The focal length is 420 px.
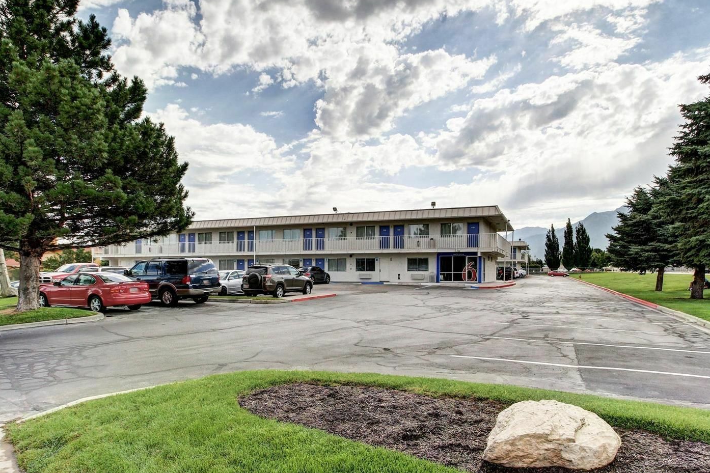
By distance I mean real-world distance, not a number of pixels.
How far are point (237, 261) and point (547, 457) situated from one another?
44877mm

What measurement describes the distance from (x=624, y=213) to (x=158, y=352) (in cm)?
3172

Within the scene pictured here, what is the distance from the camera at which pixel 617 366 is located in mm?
7994

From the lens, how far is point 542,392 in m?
5.21

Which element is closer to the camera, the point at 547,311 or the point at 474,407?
the point at 474,407

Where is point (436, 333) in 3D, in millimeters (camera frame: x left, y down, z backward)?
(-2222, 2757, -11667)

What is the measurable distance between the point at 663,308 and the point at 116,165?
2239 centimetres

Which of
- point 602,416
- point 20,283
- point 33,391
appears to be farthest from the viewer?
point 20,283

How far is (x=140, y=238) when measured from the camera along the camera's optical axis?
55.3ft

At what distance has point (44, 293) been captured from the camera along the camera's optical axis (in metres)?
17.3

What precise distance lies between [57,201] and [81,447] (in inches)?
493

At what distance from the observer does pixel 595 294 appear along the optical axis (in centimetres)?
2839

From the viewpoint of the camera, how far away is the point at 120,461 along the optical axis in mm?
3314

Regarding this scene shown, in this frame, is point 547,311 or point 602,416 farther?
point 547,311

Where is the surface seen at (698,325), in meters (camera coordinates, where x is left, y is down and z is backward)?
(-10.86, 2.91, -13.89)

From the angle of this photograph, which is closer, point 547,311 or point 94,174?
point 94,174

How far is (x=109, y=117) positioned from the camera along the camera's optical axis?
15.2m

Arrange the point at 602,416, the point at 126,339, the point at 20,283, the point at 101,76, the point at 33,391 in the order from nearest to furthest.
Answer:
the point at 602,416
the point at 33,391
the point at 126,339
the point at 20,283
the point at 101,76

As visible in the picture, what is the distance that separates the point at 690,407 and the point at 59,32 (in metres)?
20.8

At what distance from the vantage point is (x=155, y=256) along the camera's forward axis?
4584cm

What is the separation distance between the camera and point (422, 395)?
519 centimetres

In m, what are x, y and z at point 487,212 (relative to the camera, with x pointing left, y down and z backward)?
(-10.32, -1.71, -34.16)

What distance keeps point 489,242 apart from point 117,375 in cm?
3259
